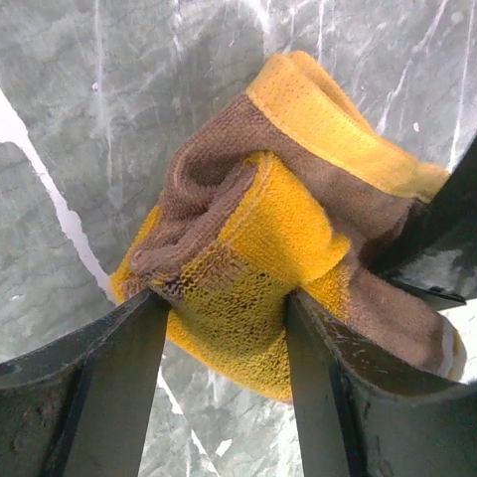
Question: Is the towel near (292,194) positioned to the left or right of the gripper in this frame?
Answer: right

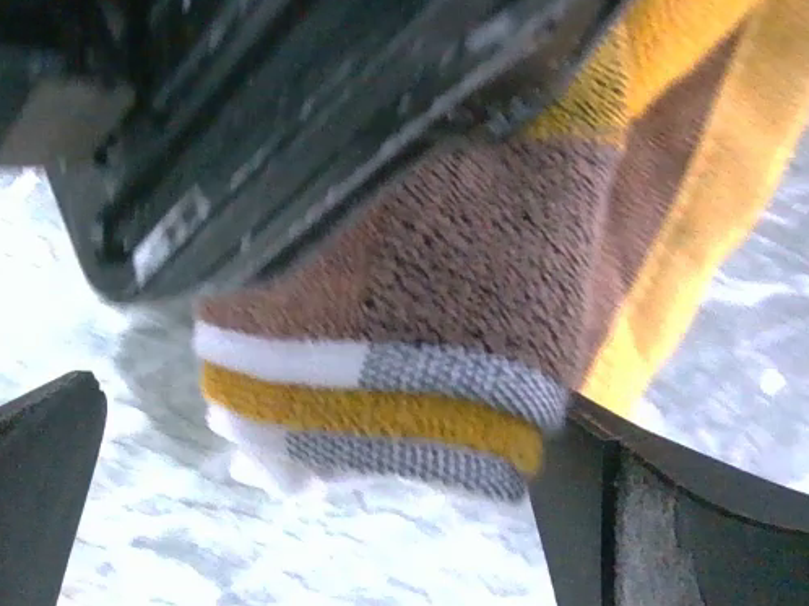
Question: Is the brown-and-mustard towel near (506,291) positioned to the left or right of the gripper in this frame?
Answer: right

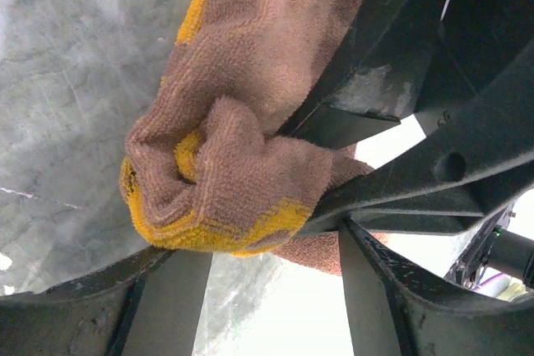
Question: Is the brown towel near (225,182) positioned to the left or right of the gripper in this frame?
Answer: left

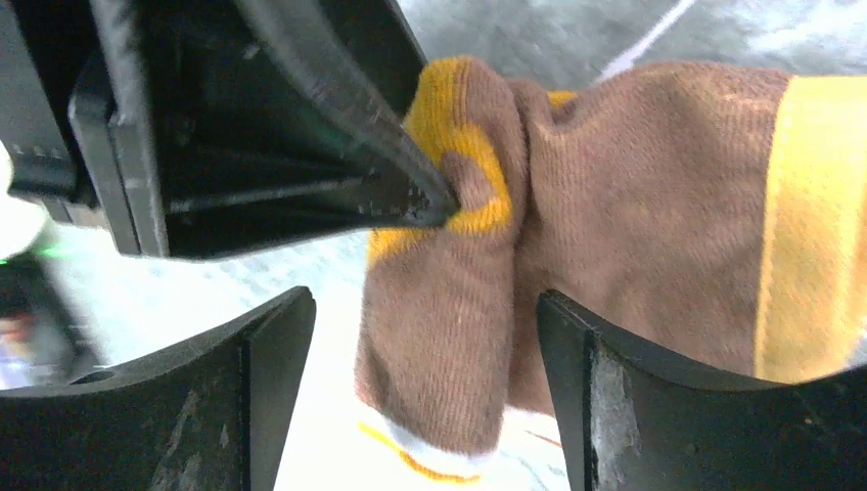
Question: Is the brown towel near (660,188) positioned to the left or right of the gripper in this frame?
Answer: right

